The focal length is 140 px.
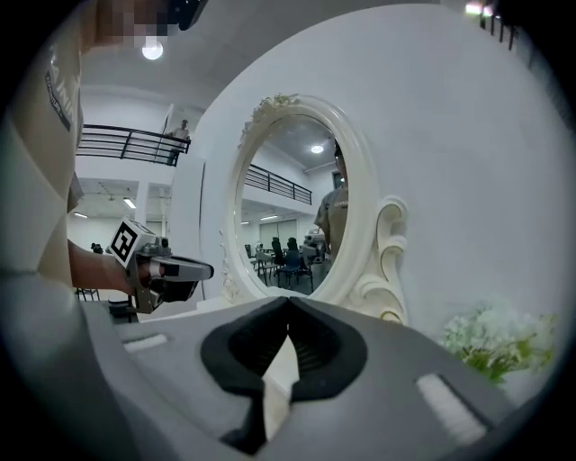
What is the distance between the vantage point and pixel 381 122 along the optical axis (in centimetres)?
18.9

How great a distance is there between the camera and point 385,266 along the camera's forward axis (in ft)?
0.616

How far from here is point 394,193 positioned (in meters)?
0.180

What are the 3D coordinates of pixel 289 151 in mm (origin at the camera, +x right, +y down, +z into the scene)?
(-2, -243, 387)

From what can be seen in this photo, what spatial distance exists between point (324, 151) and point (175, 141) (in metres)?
4.227

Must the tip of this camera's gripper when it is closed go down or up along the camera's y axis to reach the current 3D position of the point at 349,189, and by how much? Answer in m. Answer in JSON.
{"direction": "up", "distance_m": 0.127}

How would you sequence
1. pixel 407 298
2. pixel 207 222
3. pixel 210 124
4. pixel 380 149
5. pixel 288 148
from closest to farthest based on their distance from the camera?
pixel 407 298 → pixel 380 149 → pixel 288 148 → pixel 207 222 → pixel 210 124

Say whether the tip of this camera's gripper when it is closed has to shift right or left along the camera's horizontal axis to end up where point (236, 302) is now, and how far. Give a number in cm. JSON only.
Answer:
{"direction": "left", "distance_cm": 21.1}

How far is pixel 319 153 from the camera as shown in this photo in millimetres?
311

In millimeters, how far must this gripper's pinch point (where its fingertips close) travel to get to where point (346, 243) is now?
166

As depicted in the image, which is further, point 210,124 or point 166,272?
point 210,124

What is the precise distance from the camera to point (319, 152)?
31.2 centimetres

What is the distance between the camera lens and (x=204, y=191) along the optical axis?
3.377 ft

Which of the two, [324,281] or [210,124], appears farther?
[210,124]

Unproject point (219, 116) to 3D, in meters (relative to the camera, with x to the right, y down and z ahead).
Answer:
(-0.690, -1.107, 1.005)

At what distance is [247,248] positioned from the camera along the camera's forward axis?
1.733 feet

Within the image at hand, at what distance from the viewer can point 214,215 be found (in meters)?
0.812

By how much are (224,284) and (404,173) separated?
66.1 centimetres

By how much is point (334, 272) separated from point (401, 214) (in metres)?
0.150

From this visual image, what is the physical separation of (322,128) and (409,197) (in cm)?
25.9

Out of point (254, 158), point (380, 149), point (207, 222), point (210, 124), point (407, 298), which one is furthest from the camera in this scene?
point (210, 124)

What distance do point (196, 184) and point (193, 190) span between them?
6.6 cm

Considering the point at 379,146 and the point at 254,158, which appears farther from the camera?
the point at 254,158

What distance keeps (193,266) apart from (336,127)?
37.5cm

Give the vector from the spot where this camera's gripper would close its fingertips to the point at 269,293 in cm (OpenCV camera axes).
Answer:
(-5.7, 14.8, 29.4)

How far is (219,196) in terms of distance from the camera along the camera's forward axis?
77.1cm

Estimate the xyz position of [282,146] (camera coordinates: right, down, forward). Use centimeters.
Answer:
(-2.6, -27.6, 40.6)
